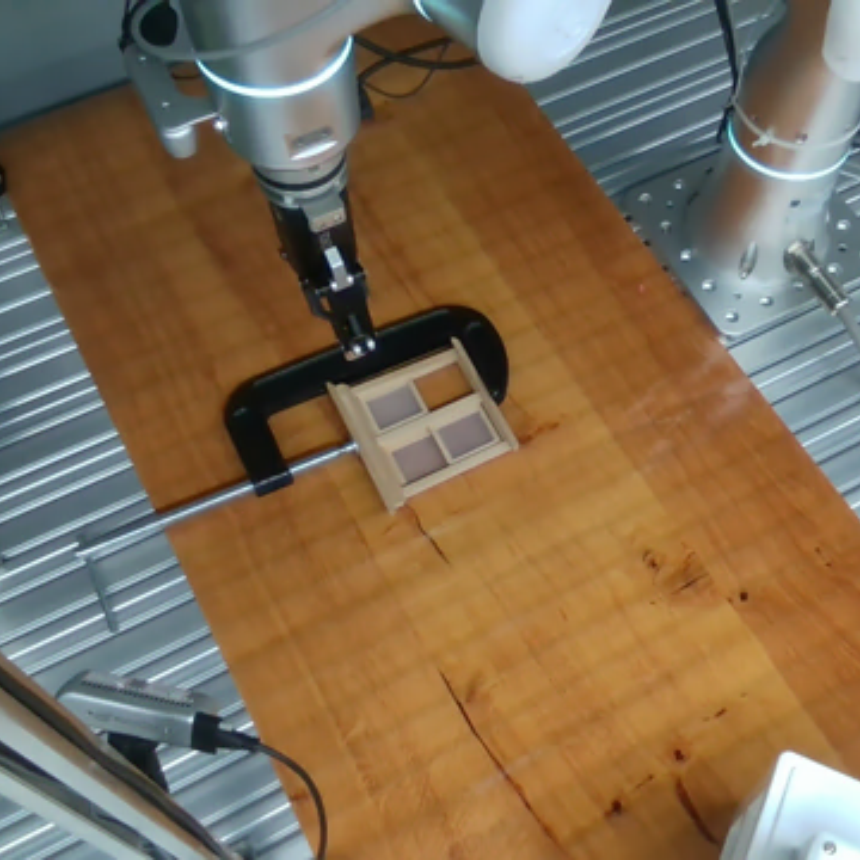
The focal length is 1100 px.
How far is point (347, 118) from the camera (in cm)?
74.0
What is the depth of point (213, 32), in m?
0.65
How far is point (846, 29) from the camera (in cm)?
90.4
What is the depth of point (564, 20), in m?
0.64
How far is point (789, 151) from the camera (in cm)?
105.3
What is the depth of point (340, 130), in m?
0.74
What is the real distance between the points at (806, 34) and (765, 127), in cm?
11.4
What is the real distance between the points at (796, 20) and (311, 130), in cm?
46.3
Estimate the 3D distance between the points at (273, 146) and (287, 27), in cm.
10.0
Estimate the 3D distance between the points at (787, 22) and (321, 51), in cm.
47.3
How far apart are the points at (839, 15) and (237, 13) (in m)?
0.51
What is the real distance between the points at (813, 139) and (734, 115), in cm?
8.9
